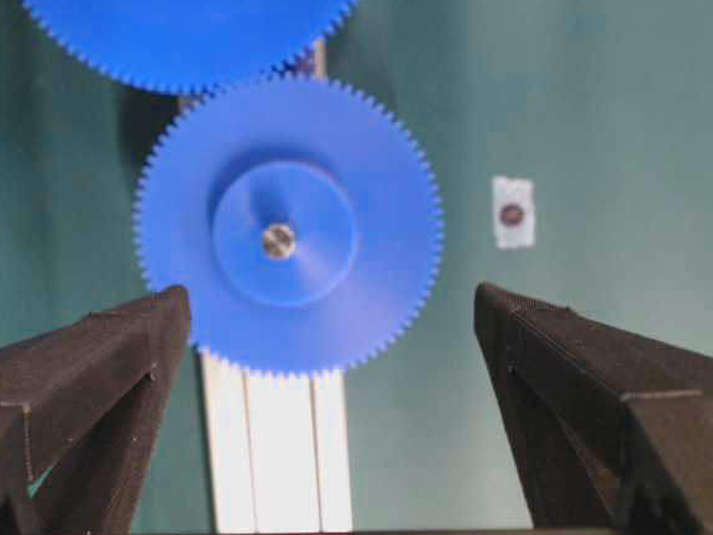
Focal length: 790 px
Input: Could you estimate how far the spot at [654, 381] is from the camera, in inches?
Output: 4.0in
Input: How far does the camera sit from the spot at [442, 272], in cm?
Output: 36.8cm
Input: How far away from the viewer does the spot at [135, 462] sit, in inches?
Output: 5.3in
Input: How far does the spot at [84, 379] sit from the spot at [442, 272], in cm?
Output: 26.8cm
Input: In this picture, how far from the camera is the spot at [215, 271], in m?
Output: 0.316m
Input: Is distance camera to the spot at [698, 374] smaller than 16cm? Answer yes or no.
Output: yes
